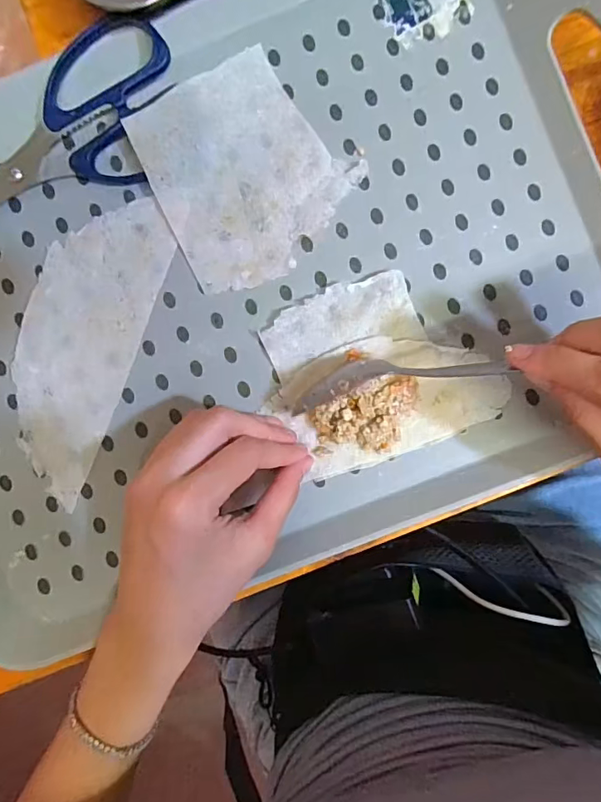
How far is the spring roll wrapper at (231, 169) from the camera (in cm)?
26.4
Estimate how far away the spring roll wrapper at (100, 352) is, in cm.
27.4
